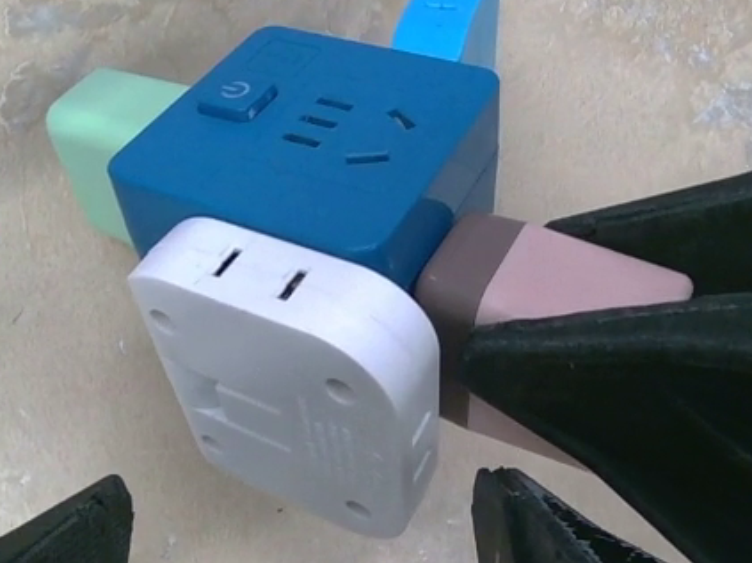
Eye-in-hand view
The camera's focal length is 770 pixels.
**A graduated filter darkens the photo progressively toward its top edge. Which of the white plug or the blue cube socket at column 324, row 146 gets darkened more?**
the blue cube socket

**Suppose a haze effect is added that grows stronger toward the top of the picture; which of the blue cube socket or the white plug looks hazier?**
the blue cube socket

